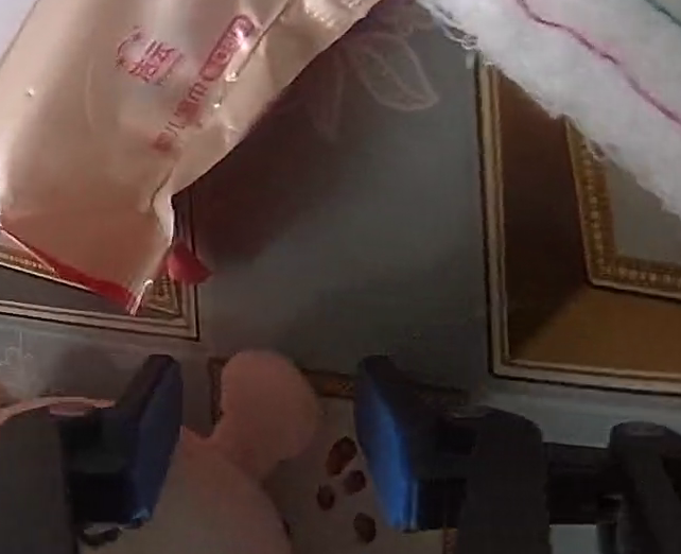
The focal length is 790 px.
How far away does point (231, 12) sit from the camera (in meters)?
0.12

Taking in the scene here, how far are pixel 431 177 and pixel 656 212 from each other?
0.04 m

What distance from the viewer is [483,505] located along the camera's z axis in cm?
7.8

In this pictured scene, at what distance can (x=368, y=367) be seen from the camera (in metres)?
0.13

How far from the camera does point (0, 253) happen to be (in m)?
0.21

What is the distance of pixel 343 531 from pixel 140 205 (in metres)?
0.08

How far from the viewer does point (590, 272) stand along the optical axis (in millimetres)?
131

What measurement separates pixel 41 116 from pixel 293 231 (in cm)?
5.5

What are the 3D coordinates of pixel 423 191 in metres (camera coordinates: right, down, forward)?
(0.015, -0.015, 0.144)

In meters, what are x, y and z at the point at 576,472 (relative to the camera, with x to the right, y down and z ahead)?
(0.028, 0.023, 0.090)

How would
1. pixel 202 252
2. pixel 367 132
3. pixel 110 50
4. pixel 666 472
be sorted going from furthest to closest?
pixel 202 252 > pixel 367 132 > pixel 110 50 > pixel 666 472

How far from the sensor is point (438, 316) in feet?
0.48

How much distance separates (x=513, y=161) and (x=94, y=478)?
86mm

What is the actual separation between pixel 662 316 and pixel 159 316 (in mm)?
111

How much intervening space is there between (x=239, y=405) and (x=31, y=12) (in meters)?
0.09

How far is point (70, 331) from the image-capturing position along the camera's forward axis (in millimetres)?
198

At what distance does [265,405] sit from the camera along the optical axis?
0.16 meters

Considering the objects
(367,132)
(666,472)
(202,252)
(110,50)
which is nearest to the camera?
(666,472)

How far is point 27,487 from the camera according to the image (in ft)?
0.25

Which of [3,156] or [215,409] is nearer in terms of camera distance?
[3,156]

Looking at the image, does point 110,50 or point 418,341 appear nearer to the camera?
point 110,50

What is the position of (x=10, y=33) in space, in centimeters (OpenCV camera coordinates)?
(-5.8, -4.2, 12.6)

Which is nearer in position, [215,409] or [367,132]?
[367,132]
